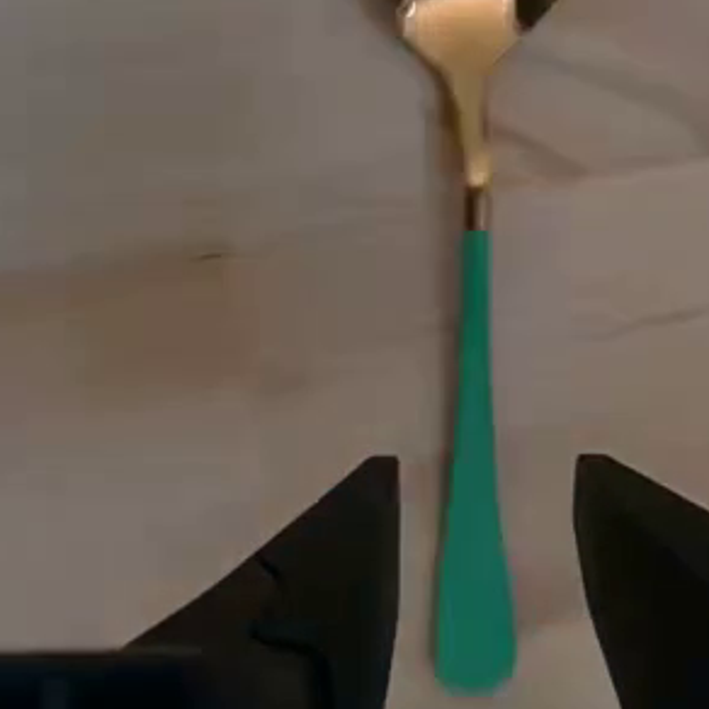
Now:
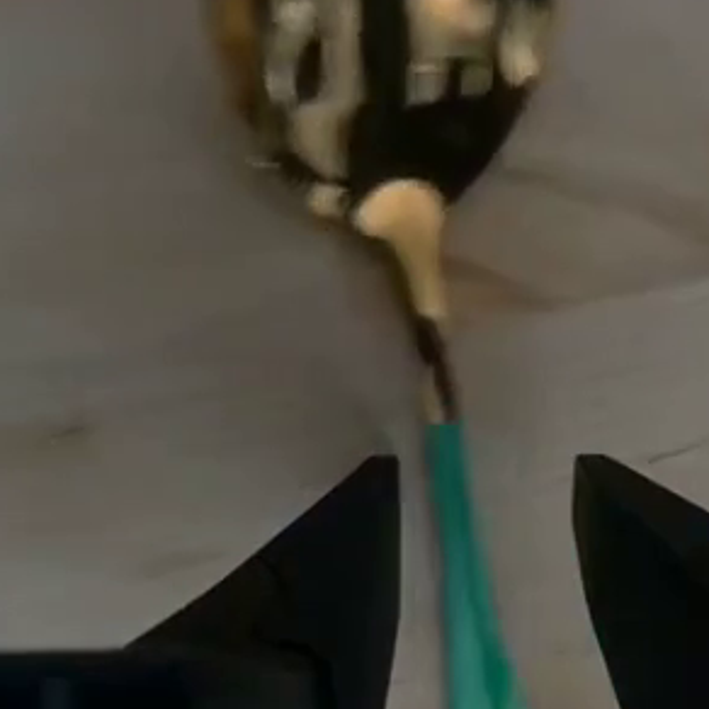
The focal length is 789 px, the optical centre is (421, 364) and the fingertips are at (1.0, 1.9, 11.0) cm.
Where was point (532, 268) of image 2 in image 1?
[562, 138]
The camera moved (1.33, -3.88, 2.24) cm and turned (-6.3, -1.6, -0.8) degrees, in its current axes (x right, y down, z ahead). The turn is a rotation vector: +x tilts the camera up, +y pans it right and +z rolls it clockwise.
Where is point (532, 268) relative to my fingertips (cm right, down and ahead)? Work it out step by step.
Match in image 1: (562, 138)
Lens distortion: small
Corrected for the turn = (562, 138) rotated by (6.3, 1.6, 0.8) degrees = (595, 41)
Shift in y = 41 − 268 = -227 px
Pixels from centre = 41 − 364 = -323 px
Depth = (focal length × move down − pixels from centre × move ahead) / shift = (789 × (-3.88) − (-323) × 2.24) / (-227) = (-3061.32 − (-723.52)) / (-227) = -2337.8 / (-227) = 10.3 cm
Right of the camera = (x − centre x) × depth / focal length = (532 − 421) × 10.3 / 789 = 1.4 cm
Down from the camera = (y − centre y) × depth / focal length = (268 − 364) × 10.3 / 789 = -1.3 cm
Offset = (right, down, depth) − fingertips = (1.4, -1.3, 10.3) − (1.0, 1.9, 11.0) = (0.4, -3.2, -0.7) cm
Is that point where the fingertips would close? no
